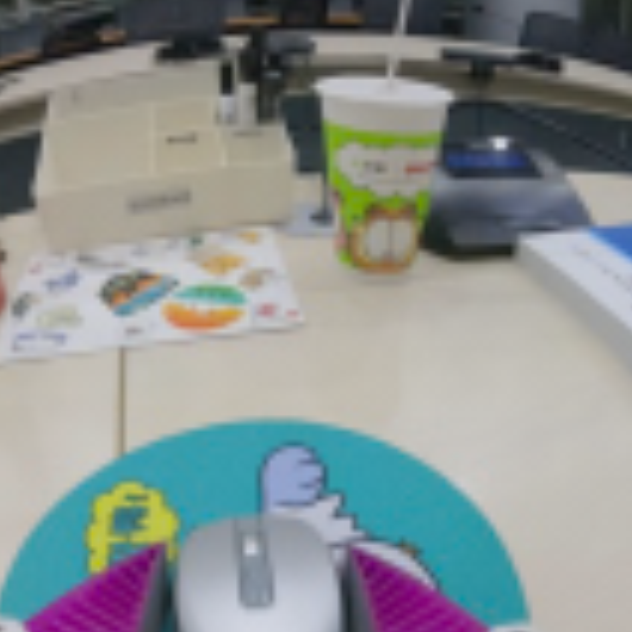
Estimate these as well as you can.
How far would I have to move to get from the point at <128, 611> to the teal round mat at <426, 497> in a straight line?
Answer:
0.150 m
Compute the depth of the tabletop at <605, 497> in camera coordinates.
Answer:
0.225 m
